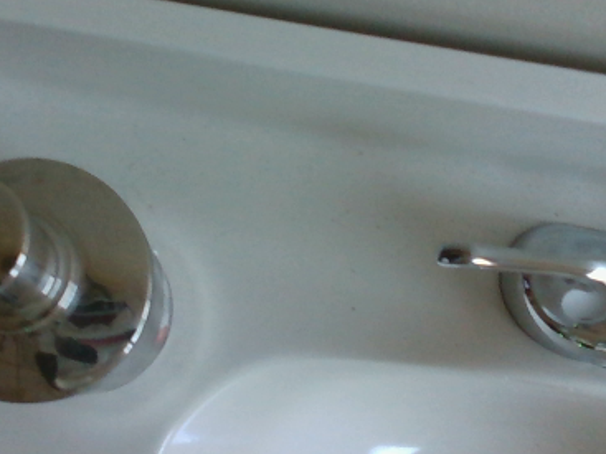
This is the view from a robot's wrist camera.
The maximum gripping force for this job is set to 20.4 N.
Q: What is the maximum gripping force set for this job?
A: The maximum gripping force is set to 20.4 N.
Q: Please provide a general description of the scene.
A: The image shows a close view of a white, glossy surface that appears to be part of a sink. A round, shiny metal object is partly visible on the left, and a chrome fixture with a slender lever is on the right. A curved basin edge appears along the bottom.
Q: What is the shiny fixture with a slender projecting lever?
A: A chrome faucet handle
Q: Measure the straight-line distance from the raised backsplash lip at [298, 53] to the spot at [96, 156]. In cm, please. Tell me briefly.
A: Roughly 10.0 cm.
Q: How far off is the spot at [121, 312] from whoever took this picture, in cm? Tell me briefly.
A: Depth: 26.1 cm.
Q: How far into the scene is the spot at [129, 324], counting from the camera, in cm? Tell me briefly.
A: Roughly 26.3 cm from the viewpoint.
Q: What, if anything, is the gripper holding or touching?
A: No gripper fingers are clearly identifiable in view, and nothing is visibly being held.
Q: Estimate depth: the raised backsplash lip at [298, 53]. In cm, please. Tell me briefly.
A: Close to 37.4 cm.
